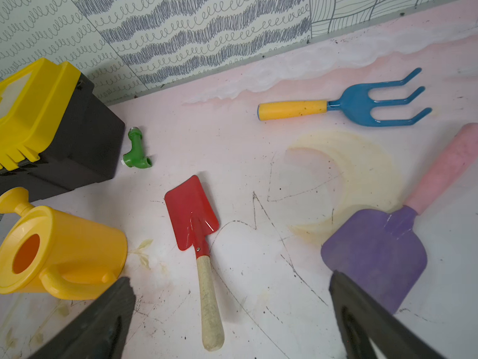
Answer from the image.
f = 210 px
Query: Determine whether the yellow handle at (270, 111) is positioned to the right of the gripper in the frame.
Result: yes
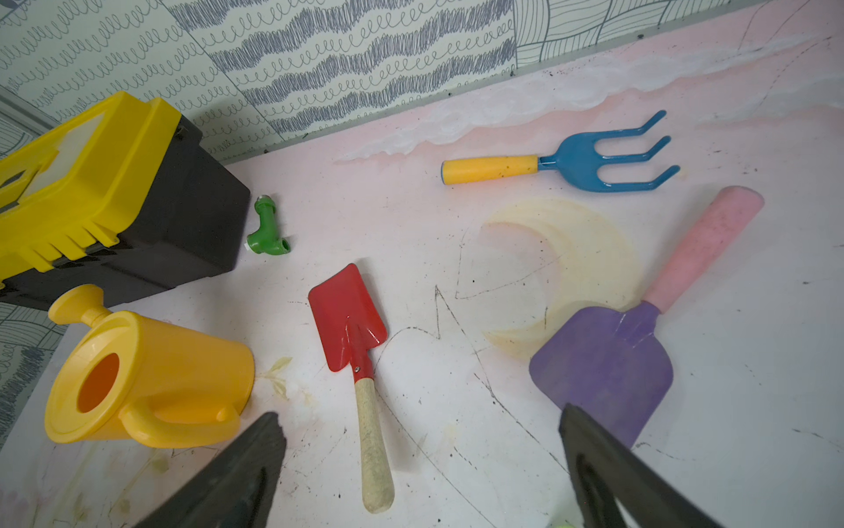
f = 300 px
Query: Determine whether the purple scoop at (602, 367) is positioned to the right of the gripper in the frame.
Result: yes
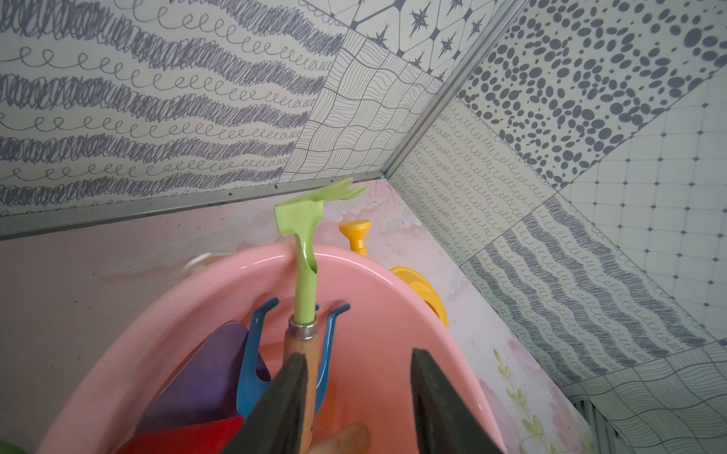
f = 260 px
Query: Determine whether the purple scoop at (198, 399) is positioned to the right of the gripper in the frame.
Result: no
